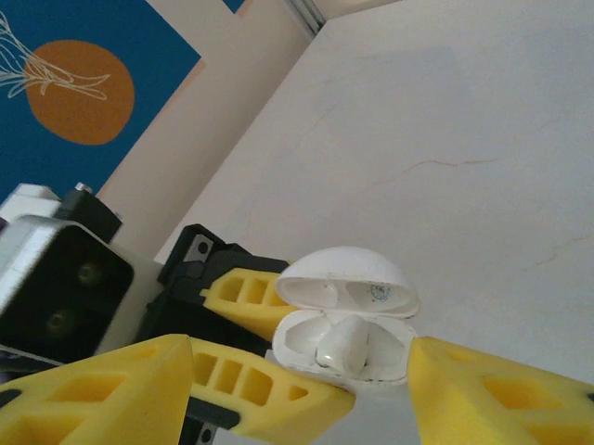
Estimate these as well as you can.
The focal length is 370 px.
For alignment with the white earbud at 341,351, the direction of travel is right.
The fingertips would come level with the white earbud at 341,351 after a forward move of 0.3in.
